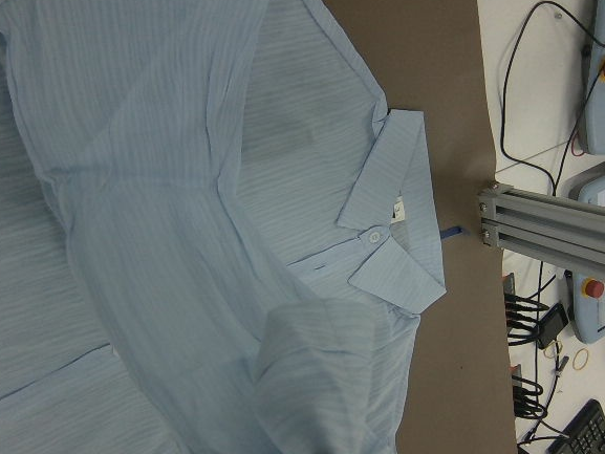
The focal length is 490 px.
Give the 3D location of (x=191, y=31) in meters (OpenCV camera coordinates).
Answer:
(-0.083, -0.146, 0.369)

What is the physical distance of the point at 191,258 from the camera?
15.91 inches

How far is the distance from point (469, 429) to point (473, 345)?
125mm

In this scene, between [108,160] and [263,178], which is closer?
[108,160]

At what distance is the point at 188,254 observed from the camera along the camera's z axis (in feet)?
1.32

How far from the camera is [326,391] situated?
0.18 metres

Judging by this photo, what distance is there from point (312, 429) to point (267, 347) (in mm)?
43

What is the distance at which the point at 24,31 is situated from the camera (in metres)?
0.32

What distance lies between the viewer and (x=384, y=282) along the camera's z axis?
0.51 m

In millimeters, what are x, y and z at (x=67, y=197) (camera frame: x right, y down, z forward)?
(-169, -21, 352)

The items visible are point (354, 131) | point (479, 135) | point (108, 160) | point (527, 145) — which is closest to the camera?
point (108, 160)

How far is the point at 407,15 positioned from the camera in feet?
1.48

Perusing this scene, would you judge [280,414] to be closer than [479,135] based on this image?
Yes

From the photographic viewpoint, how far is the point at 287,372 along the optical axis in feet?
0.63

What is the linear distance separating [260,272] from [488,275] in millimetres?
299

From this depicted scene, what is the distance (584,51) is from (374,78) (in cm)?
45.4

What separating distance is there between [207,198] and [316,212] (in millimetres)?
105

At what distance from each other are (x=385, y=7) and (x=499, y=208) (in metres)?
0.24

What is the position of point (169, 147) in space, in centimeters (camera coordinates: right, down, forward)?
(-10.3, -6.2, 38.0)

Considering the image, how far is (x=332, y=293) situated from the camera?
48.5 centimetres

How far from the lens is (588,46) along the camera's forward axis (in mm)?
713

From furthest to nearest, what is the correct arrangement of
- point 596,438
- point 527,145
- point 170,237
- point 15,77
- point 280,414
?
point 596,438 > point 527,145 > point 170,237 > point 15,77 > point 280,414

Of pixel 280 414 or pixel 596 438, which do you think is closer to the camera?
pixel 280 414
